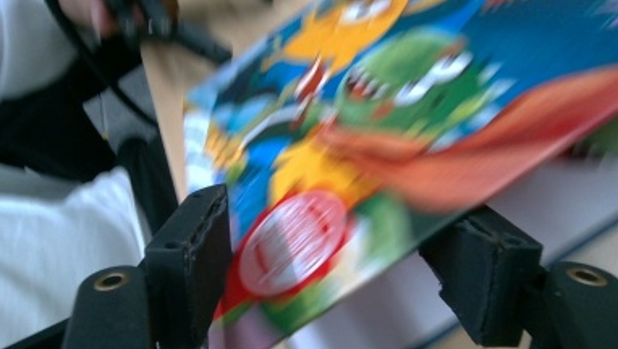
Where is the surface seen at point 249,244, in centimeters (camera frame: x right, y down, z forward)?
(-1.9, 2.2, 11.0)

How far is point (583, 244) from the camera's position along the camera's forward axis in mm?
131

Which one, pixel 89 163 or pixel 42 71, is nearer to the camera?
pixel 42 71

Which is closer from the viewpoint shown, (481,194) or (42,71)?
(481,194)

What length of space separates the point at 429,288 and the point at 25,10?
0.412m

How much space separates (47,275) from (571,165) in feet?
1.043

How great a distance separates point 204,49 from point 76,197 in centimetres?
20.6

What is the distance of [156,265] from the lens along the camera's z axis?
67 millimetres

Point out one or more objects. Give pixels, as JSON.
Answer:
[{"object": "lifted cover", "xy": [406, 141]}]

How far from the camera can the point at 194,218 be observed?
8.1 cm

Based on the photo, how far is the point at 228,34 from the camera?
288 mm

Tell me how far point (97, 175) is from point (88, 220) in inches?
7.98

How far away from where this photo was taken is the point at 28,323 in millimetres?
216

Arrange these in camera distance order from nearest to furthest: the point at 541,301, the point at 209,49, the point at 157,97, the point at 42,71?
the point at 541,301, the point at 209,49, the point at 157,97, the point at 42,71

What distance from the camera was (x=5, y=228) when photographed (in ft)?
0.863

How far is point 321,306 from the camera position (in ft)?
0.295

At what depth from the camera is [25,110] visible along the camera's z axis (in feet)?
1.218

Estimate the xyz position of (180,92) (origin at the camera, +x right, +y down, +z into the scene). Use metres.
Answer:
(-0.100, -0.063, 0.270)
